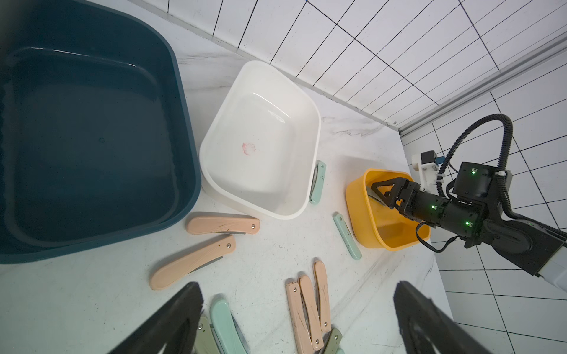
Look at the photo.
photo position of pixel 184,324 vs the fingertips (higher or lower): lower
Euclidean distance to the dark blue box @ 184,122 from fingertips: 9 inches
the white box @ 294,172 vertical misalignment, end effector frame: 3 inches down
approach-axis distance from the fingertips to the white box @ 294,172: 11 inches
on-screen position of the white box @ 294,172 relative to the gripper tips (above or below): above
